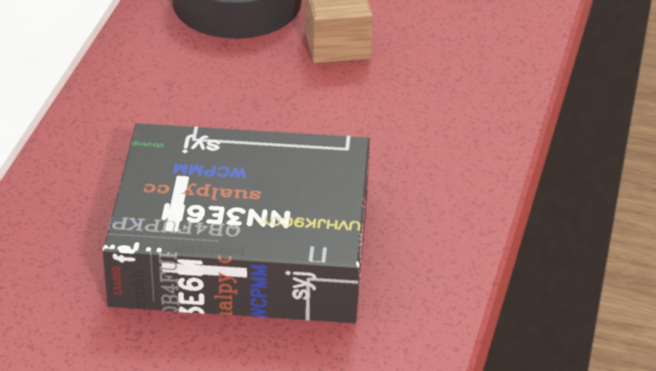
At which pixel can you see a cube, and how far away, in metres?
[339,29], 0.721 metres

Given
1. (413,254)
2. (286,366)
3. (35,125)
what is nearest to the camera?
(286,366)

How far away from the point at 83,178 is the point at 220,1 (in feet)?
0.36

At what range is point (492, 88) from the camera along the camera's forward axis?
0.72 meters

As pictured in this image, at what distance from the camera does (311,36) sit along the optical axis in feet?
2.39

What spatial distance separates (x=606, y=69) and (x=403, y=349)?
760 mm

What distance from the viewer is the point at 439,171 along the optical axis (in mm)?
679

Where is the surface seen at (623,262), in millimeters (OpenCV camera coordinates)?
(345, 90, 2012)

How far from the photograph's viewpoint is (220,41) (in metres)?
0.74

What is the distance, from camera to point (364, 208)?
24.93 inches

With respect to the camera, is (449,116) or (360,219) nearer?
(360,219)

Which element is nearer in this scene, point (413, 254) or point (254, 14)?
point (413, 254)

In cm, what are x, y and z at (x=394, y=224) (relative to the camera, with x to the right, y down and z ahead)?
(2.5, 1.5, 65.5)

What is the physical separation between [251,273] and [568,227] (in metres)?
0.87

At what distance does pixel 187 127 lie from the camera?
0.65 meters

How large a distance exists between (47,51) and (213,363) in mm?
191

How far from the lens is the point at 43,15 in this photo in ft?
2.44

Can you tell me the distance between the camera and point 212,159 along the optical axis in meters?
0.64
